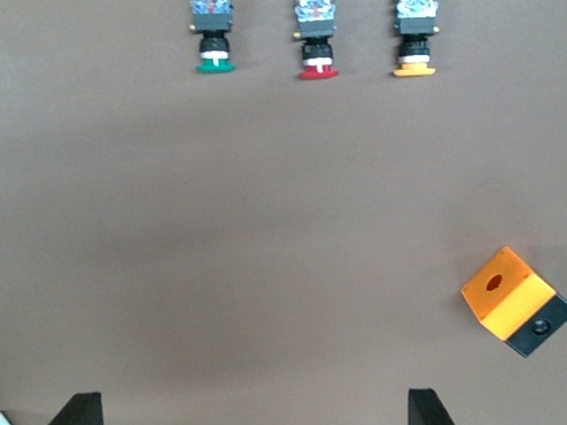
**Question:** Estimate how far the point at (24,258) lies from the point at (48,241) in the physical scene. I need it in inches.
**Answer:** 1.5 inches

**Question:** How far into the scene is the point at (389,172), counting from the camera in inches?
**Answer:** 21.5 inches

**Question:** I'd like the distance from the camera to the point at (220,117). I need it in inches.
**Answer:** 21.2 inches

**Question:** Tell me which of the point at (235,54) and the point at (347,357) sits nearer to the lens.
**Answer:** the point at (235,54)

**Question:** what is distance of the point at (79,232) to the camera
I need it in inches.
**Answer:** 23.1 inches

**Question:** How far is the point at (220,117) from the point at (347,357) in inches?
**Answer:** 12.5 inches

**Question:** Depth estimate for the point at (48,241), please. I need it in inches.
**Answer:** 23.3 inches

